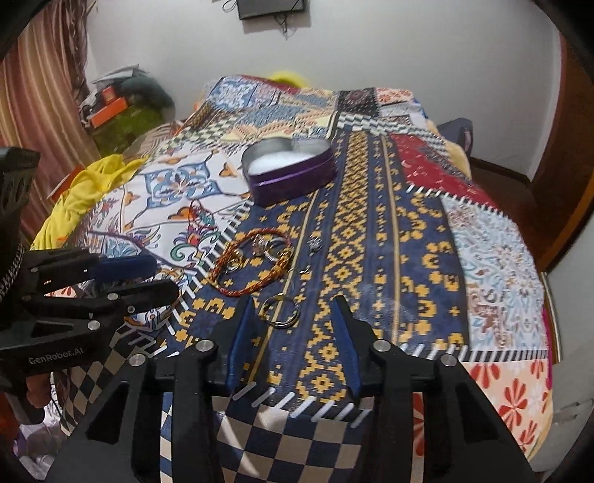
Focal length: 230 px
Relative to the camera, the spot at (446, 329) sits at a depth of 0.107 m.
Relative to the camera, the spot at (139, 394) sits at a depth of 0.047 m.
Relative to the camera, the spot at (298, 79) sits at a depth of 1.171 m.
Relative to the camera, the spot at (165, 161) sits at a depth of 0.276 m.
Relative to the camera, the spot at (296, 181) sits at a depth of 0.206 m.
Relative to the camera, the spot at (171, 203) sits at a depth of 0.222 m.
